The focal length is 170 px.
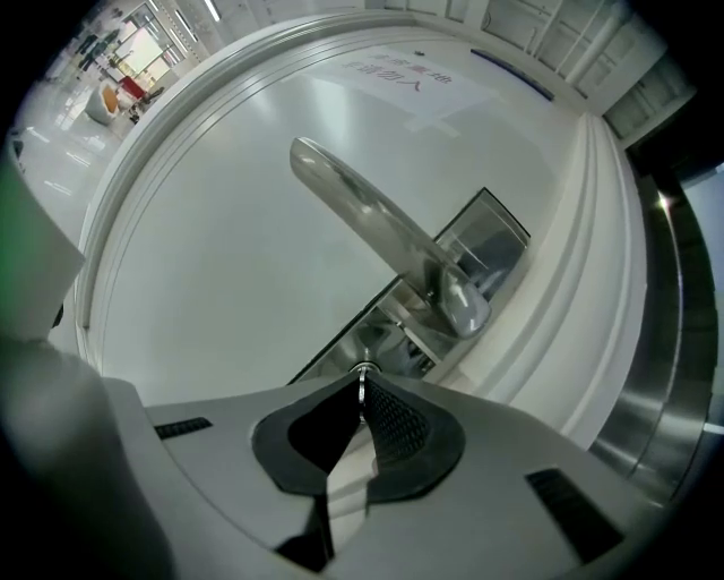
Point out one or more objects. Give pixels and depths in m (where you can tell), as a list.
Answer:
- steel lock plate (502, 240): 0.125 m
- thin metal key (362, 392)
- door handle (363, 209): 0.069 m

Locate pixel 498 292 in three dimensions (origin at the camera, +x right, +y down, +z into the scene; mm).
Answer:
(115, 3, 124)

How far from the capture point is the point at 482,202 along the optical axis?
13.0 cm

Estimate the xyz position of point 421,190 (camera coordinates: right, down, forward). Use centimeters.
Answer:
(5.2, -8.9, 13.8)

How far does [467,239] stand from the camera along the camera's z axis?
12.7 centimetres

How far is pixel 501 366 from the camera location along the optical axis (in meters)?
0.091

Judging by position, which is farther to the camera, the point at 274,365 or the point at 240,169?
the point at 240,169

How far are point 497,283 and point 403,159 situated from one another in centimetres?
14.6

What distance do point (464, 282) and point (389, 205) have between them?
45 millimetres

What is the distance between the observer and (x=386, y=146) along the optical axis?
0.478 feet

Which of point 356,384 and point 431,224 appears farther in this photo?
point 431,224

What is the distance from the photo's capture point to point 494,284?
0.123 metres

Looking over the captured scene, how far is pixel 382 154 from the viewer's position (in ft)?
0.475

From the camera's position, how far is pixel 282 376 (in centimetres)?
12.9

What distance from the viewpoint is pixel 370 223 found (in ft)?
0.231

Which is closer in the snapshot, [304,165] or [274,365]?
[304,165]

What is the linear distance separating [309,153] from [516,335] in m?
0.168
